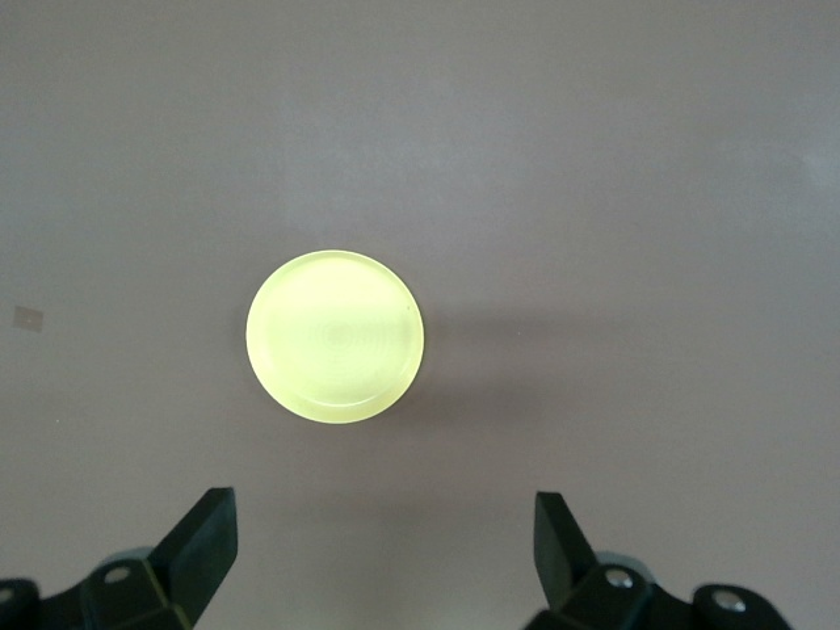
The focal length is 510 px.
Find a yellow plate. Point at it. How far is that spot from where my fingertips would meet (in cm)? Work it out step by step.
Where the fingertips would meet: at (389, 502), depth: about 16.4 cm
Yellow plate: at (335, 337), depth: about 54.7 cm
Ahead = object depth - fingertip depth = 54.7 - 16.4 = 38.3 cm
Right of the fingertips: about -8.4 cm
Down from the fingertips: about -3.7 cm
Straight-line distance = sqrt(ahead^2 + right^2 + down^2) = sqrt(38.3^2 + (-8.4)^2 + (-3.7)^2) = 39.4 cm
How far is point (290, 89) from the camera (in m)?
0.51
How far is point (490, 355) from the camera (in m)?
0.55
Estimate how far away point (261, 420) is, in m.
0.56
